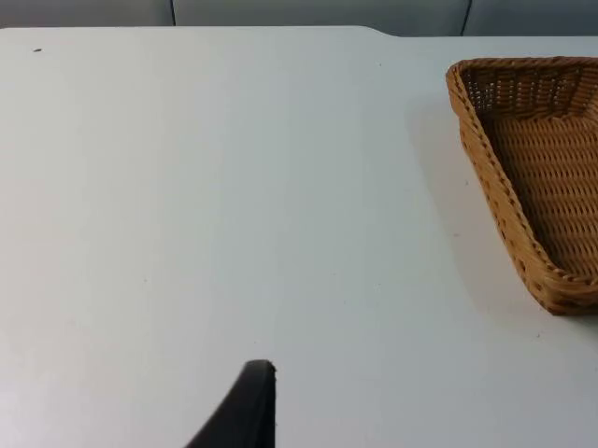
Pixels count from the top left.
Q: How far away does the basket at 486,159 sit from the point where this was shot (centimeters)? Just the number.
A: 50.7
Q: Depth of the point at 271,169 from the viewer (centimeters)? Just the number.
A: 57.7
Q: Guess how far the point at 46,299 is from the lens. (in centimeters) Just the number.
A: 46.1
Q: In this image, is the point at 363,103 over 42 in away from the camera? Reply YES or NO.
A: NO
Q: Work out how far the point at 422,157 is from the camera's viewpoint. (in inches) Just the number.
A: 23.6
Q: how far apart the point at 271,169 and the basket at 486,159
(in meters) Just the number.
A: 0.205
